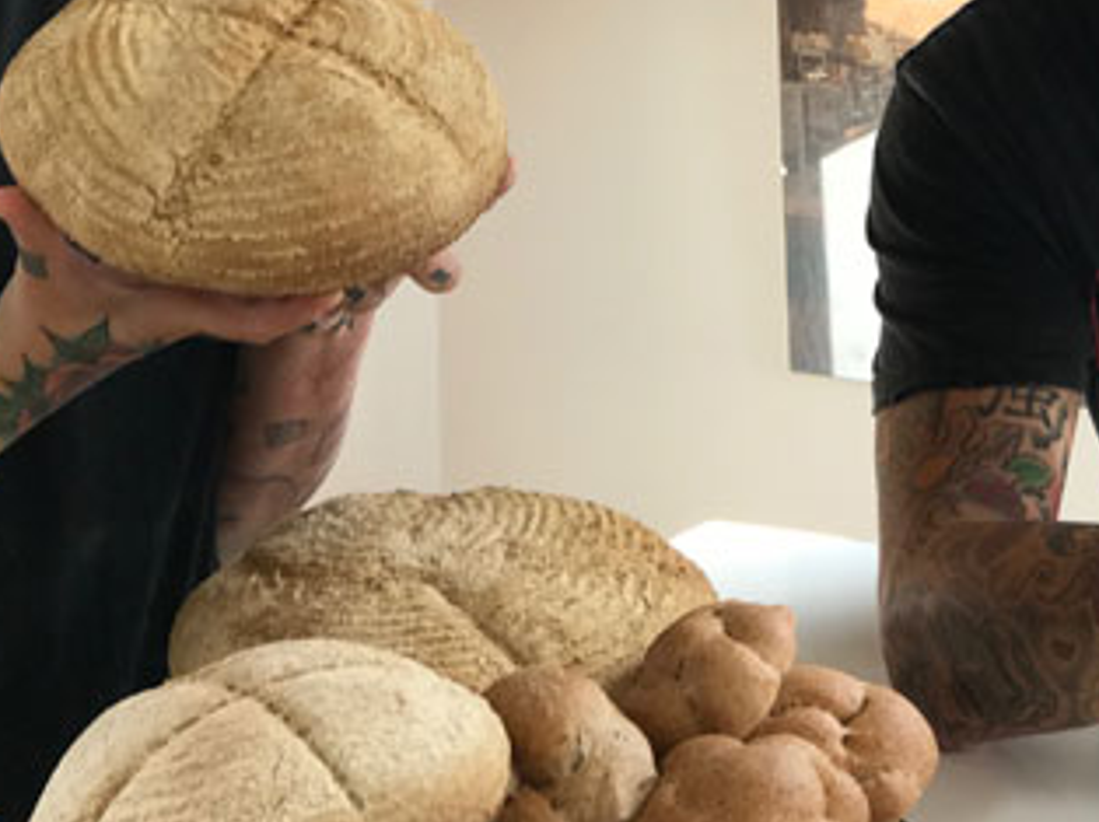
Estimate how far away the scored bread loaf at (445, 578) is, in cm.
128.1
